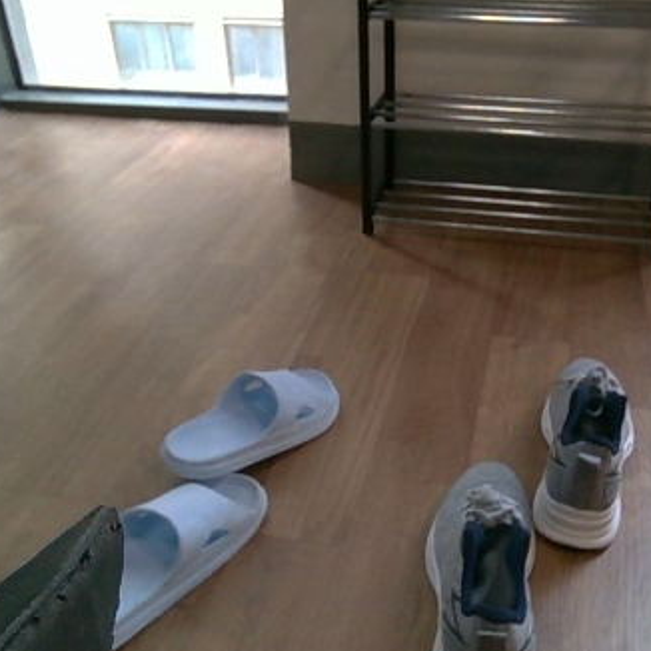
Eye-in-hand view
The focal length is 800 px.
[request] If a scanner read the photo column by column starting from the left, which would it reach first: the grey sneaker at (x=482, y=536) or the shoe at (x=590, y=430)?
[reply] the grey sneaker
[request] Suppose the frame were flipped horizontally; would the grey sneaker then be leftward of the shoe?
[reply] no
[request] If detections are sorted by top-left-origin y in descending order, which comes first, the grey sneaker or the shoe?
[reply] the grey sneaker
[request] What sign is the black rack at (x=602, y=214)'s horizontal offset from centre if rightward counts as positive, positive or negative?
[reply] positive
[request] Of the right or left border of the picture, which does the black rack at (x=602, y=214) sit away from?
[reply] left
